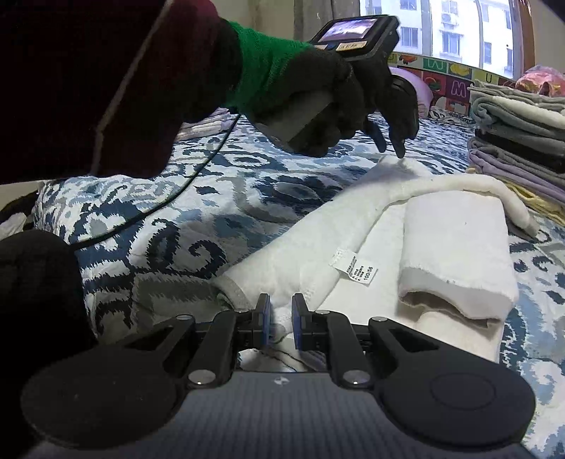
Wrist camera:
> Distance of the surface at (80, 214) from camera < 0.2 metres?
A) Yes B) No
B
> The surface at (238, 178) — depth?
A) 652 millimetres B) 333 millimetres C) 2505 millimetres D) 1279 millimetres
B
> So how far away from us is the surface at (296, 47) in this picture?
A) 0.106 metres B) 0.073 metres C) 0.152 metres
C
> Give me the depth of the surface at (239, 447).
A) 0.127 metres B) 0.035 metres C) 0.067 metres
B
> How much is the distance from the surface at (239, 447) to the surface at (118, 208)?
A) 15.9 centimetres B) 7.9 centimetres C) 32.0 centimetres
C
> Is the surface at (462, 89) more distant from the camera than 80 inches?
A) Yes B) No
B
